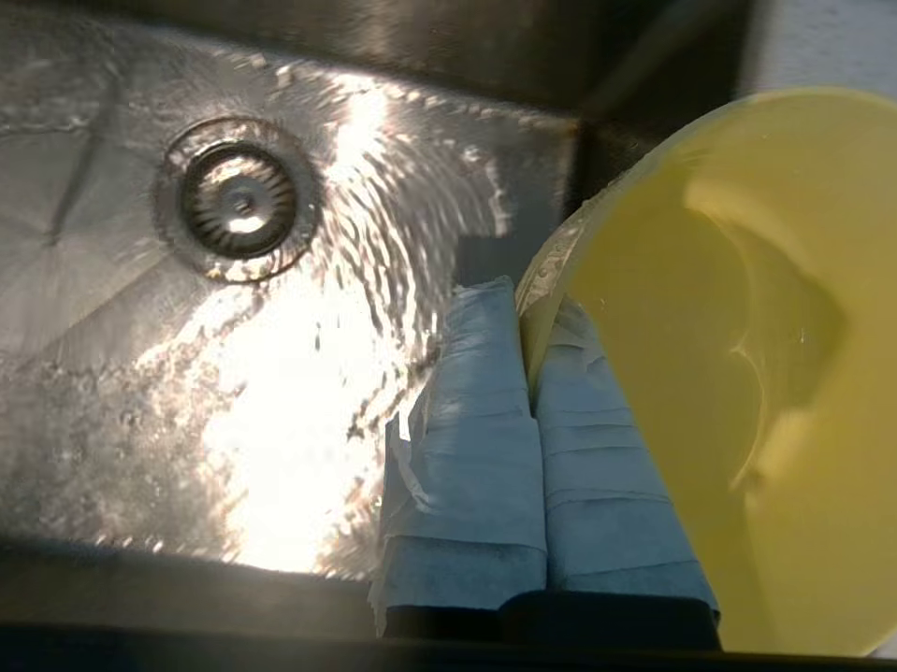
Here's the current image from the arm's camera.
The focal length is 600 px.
**Question:** What does the drain near (236, 187) measure across?
**Answer:** About 11.9 centimeters

**Question:** How far from the camera would you say the sink basin near (132, 402) is?
**Answer:** About 45.0 centimeters

**Question:** Find the distance between the drain near (236, 187) and the camera.
**Answer:** About 45.3 centimeters

